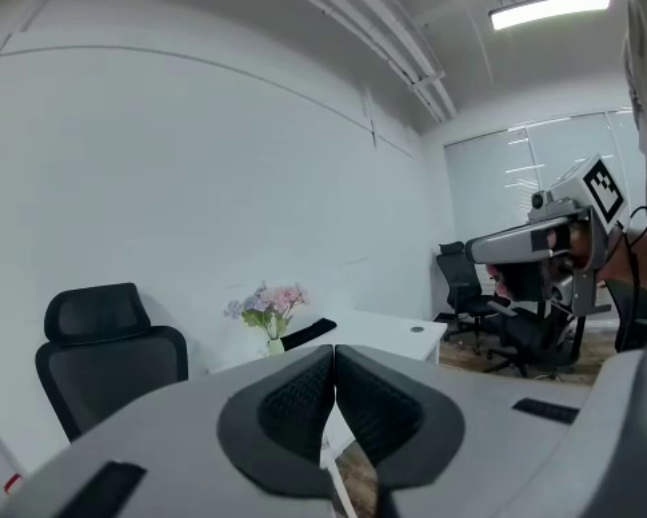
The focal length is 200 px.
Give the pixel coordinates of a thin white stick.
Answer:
[340,494]

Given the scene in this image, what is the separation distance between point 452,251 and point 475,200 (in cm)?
72.8

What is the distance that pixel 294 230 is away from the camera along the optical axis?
1023 mm

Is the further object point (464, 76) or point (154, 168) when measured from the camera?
point (464, 76)

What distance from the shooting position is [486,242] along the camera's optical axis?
0.519ft

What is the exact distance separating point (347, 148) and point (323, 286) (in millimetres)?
998

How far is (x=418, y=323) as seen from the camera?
92.7cm

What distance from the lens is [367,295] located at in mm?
1413

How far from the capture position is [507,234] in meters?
0.14

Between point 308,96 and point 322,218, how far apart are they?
0.84 meters

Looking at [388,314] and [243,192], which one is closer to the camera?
[243,192]

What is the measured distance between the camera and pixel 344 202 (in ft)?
4.24

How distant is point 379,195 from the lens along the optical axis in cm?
158.3

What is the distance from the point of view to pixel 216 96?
720 mm

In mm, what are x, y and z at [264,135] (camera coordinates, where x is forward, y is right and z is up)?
(903, -306, 625)

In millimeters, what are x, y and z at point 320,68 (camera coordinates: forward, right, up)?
(1194, -40, 1481)

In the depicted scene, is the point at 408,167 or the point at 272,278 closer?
the point at 272,278

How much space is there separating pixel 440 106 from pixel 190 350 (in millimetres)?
3323
